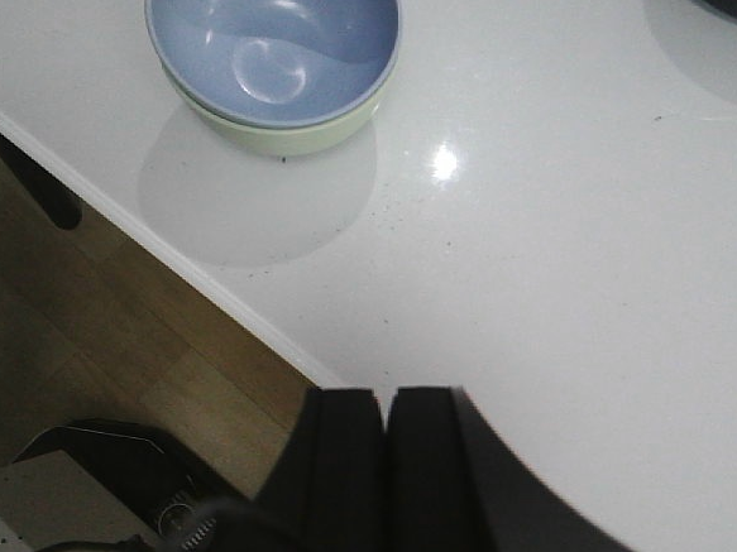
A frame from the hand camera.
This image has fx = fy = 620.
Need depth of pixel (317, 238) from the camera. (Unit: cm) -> Maybe 36.7 cm.
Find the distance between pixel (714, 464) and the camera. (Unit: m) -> Approximately 0.328 m.
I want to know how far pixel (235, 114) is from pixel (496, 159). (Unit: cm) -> Approximately 16.7 cm.
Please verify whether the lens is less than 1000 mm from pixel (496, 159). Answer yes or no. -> Yes.
